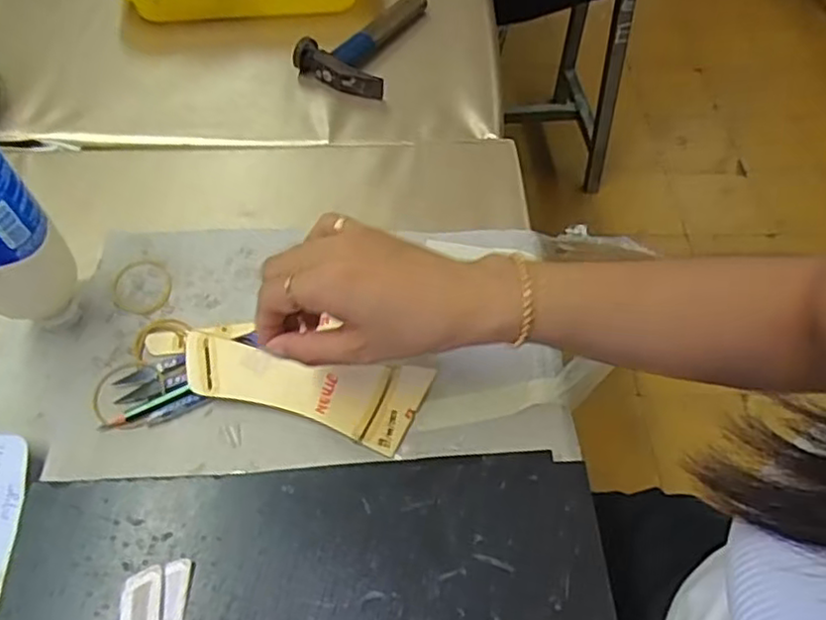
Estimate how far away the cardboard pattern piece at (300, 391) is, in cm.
42.9
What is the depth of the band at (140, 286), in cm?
48.1
